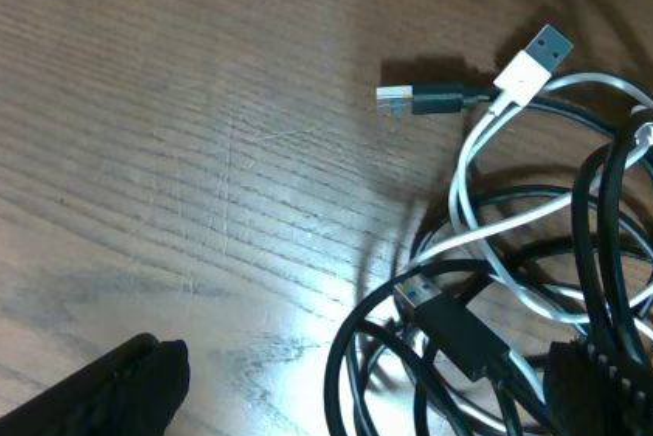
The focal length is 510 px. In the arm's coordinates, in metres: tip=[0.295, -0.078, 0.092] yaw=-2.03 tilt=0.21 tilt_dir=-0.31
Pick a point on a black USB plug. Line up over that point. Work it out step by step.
Black USB plug: pixel (445, 320)
Spot straight below the gripper: (375, 209)
Error right in the picture ≈ 0.022 m
Error up in the picture ≈ -0.019 m
Picture right, in the arm's axes = (cos(yaw), sin(yaw)) = (cos(-2.03), sin(-2.03)) = (-0.443, -0.896)
Picture up, in the arm's axes = (-sin(yaw), cos(yaw)) = (0.896, -0.443)
Move = error right × picture right + error up × picture up = 0.022 × (-0.443, -0.896) + (-0.019) × (0.896, -0.443) = (-0.027, -0.011) m
New position = tip + move = (0.295, -0.078) + (-0.027, -0.011) = (0.268, -0.089) m
Length of the move = √((-0.027)² + (-0.011)²) = 0.029 m
Already lined up (within 0.02 m)? 0.029 ≥ 0.02, so no
